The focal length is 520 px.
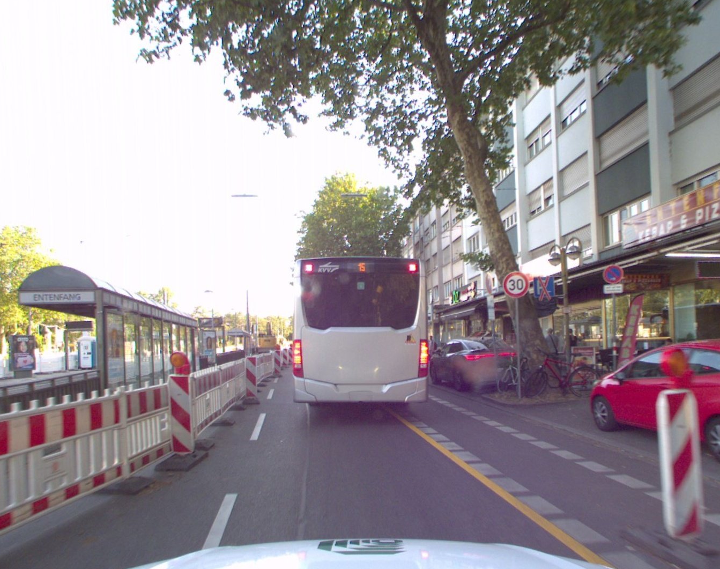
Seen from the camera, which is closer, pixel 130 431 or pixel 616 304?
pixel 130 431

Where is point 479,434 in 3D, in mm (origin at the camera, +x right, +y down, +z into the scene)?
(2002, 2488, 8513)

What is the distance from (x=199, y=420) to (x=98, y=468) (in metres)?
2.93

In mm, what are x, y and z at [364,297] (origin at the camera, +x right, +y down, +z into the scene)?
(78, 266, 9358)

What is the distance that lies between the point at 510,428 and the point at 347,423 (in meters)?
2.97

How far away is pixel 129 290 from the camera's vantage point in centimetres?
1474

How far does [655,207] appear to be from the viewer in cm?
1339

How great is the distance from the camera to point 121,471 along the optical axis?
5.31 meters

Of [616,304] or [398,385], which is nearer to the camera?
[398,385]

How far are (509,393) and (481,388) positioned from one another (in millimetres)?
1181

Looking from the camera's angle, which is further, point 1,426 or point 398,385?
point 398,385

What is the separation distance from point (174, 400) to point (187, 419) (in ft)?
0.95

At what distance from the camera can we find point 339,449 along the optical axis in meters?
7.28

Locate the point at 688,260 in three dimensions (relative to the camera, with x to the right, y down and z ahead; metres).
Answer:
(9.21, -0.58, 14.88)

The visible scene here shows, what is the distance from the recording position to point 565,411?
1041 cm

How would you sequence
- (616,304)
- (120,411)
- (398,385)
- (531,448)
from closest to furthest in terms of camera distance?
(120,411) → (531,448) → (398,385) → (616,304)

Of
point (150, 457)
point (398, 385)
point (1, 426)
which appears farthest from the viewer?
point (398, 385)

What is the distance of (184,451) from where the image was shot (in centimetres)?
661

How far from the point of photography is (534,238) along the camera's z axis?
2582cm

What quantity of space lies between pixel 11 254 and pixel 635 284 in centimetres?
6978

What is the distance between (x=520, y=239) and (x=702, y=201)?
48.5 feet

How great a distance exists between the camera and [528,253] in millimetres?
26472

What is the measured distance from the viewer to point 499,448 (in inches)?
291
